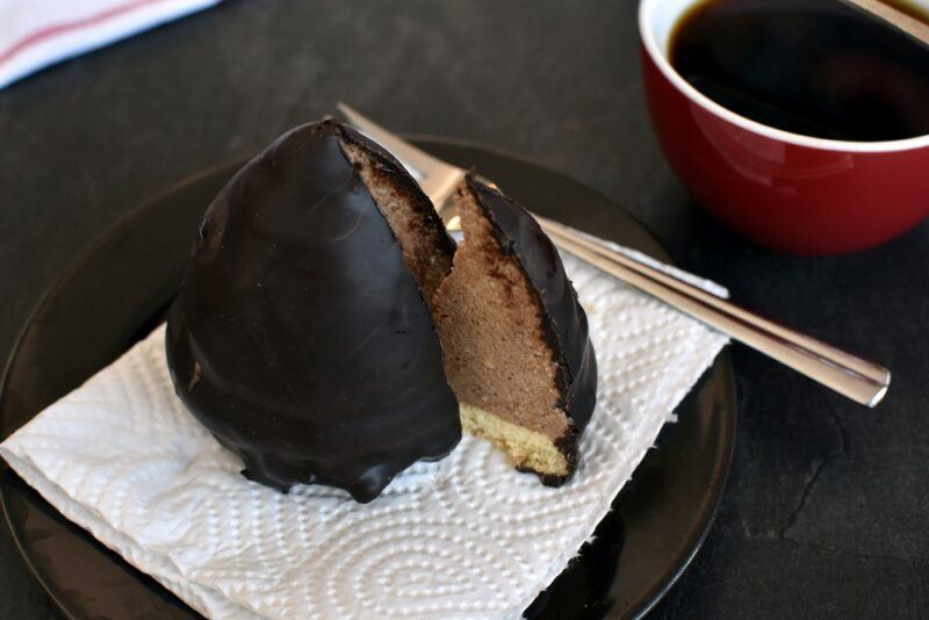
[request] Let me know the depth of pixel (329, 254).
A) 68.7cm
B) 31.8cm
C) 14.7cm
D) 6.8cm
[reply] B
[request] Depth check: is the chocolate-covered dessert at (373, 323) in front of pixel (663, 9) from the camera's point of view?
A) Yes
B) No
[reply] A
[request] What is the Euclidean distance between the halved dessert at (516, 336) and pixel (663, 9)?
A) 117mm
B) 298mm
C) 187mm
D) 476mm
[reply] A
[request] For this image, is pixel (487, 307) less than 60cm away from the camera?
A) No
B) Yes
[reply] B
